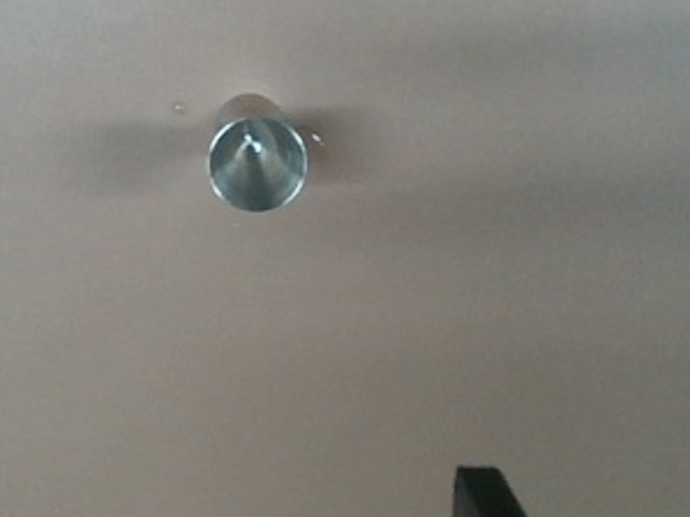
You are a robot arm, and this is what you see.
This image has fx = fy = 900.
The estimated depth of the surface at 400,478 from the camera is 24.6 in.
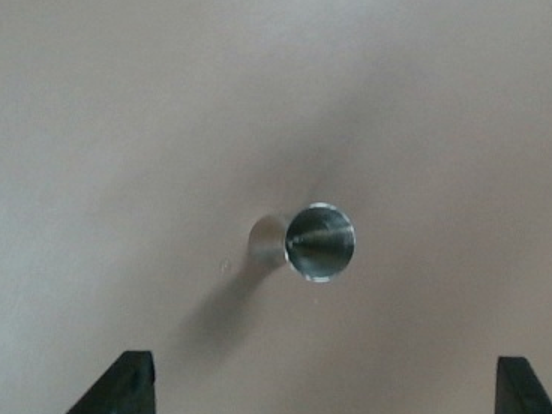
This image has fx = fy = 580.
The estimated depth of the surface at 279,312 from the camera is 19.1 in.
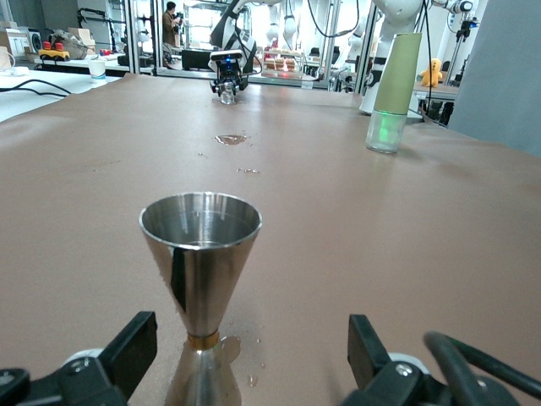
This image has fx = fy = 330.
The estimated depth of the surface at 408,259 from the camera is 13.2 in.
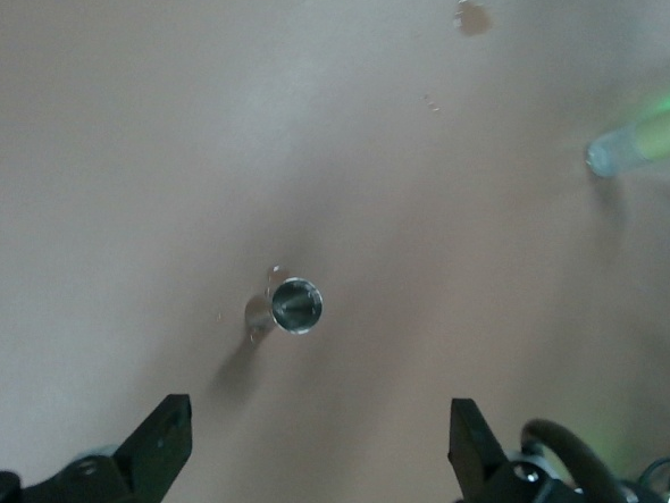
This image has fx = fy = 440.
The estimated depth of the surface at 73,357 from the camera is 16.4 in.
